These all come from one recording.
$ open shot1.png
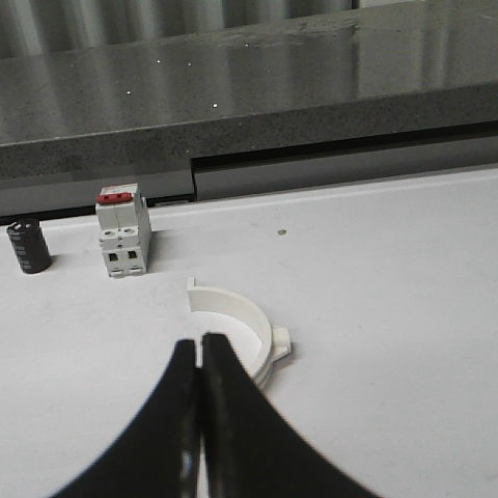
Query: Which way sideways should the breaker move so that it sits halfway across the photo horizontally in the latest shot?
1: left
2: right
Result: 2: right
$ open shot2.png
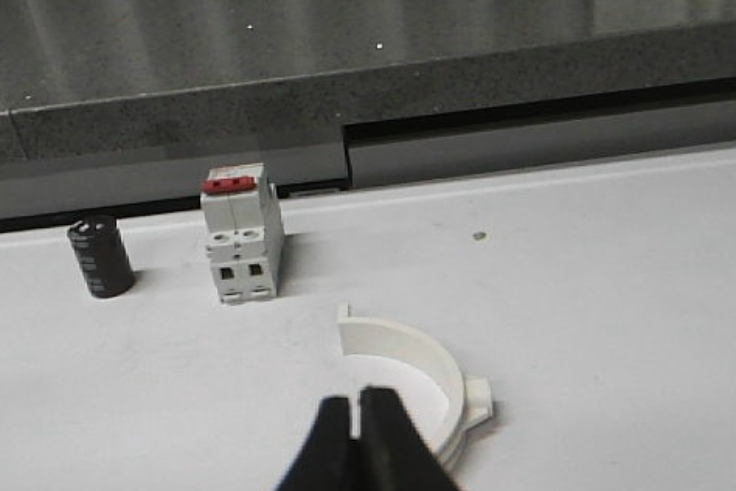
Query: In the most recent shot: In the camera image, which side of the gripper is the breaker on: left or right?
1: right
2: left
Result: 2: left
